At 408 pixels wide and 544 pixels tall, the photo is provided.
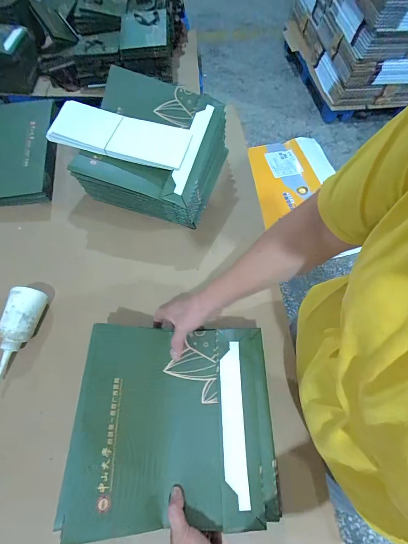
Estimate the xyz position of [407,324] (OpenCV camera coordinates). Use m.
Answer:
(0.138, 0.036, 0.197)

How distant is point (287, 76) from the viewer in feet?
6.862

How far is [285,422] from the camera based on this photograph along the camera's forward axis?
1.653ft

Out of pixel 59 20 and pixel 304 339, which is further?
pixel 59 20

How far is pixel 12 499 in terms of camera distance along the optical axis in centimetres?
45.8

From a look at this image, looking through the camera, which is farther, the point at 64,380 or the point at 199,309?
the point at 64,380

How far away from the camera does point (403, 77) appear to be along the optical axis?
61.19 inches

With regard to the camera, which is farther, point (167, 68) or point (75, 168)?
point (167, 68)

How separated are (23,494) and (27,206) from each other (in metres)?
0.548

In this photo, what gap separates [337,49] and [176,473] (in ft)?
7.098

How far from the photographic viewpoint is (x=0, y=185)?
2.116 feet

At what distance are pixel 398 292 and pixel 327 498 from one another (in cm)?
42.2

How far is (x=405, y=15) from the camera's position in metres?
1.294

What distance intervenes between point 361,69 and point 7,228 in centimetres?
179.7

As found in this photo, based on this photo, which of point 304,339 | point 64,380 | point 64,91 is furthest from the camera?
point 64,91

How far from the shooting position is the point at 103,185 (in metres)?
0.603

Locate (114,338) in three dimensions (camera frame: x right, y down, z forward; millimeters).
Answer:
(-146, 107, 471)

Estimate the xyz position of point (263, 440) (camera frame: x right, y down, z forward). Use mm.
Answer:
(90, 255, 440)

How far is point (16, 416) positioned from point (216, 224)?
53.8 cm

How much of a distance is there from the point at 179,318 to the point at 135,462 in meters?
0.215

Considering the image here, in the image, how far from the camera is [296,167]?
168.1cm

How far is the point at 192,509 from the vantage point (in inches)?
15.55

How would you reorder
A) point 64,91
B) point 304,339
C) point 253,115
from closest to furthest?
point 304,339 < point 64,91 < point 253,115
